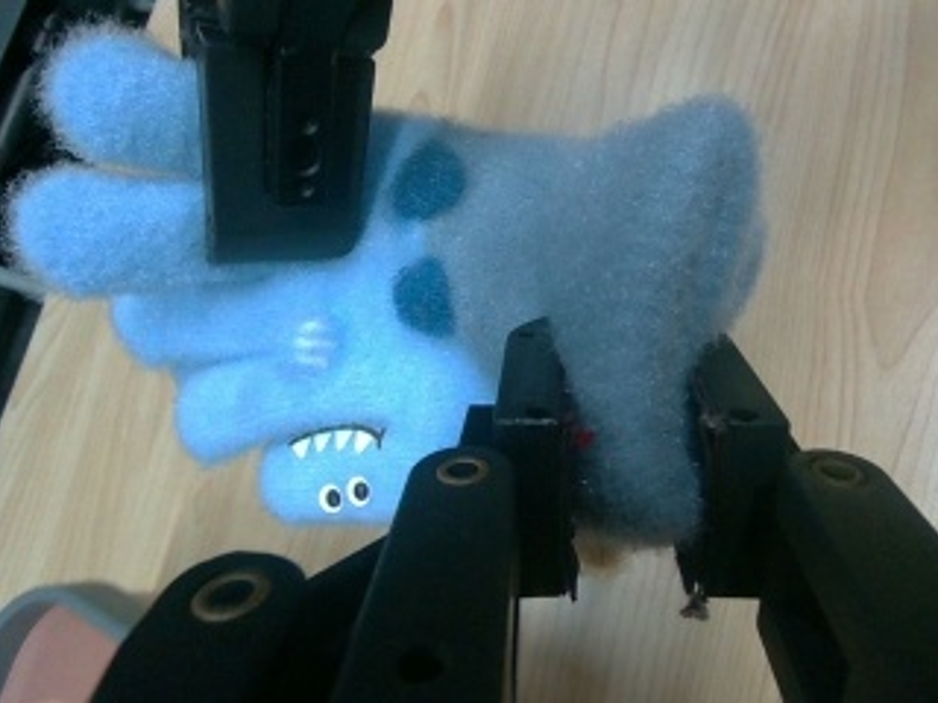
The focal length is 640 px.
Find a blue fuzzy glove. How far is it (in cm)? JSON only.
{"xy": [520, 265], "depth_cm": 9.4}
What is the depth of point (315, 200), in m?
0.10
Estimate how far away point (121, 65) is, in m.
0.10
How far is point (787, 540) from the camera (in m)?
0.07
